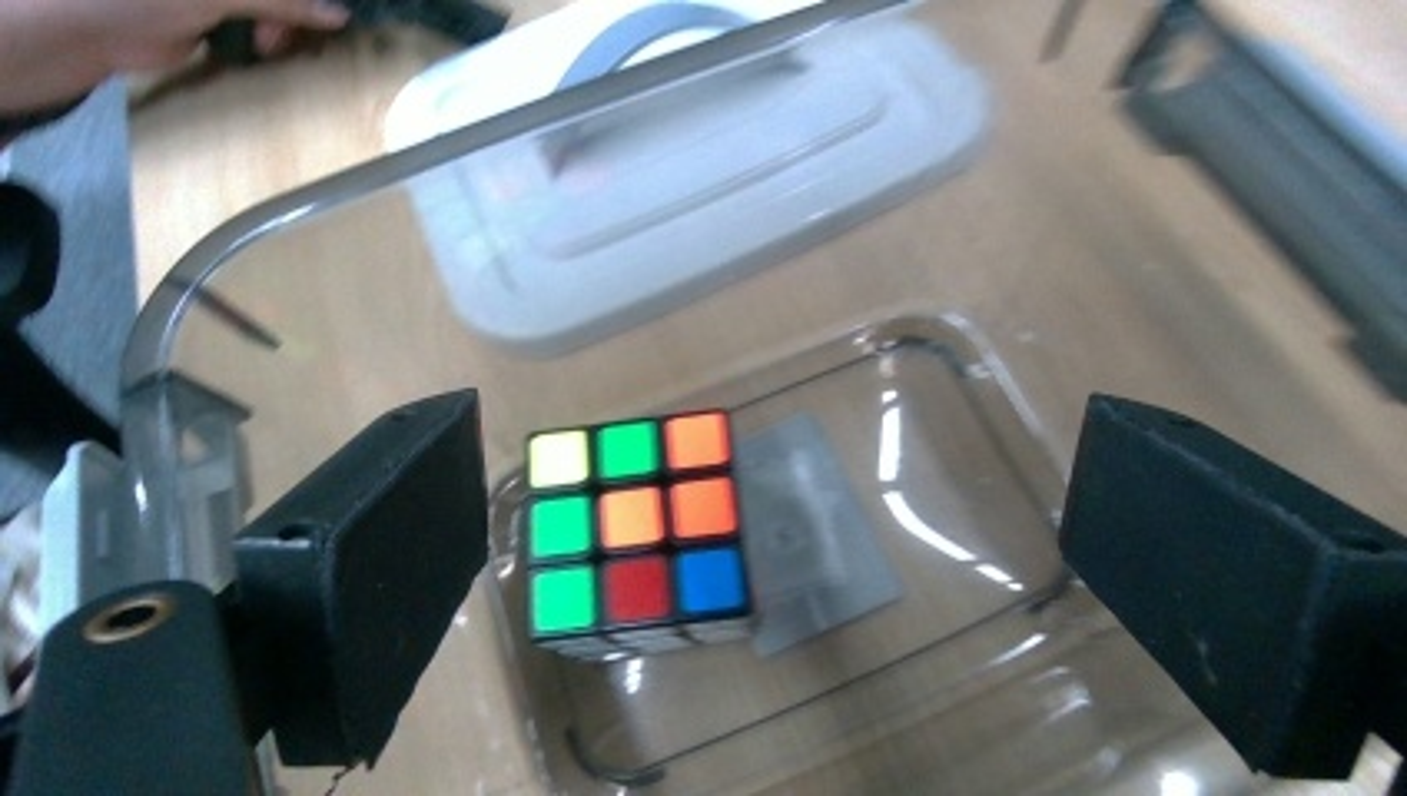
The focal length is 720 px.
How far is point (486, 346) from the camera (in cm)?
28.6
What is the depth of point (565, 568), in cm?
18.3
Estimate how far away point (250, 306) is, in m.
0.15
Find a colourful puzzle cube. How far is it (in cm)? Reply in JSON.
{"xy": [632, 522], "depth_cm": 18.6}
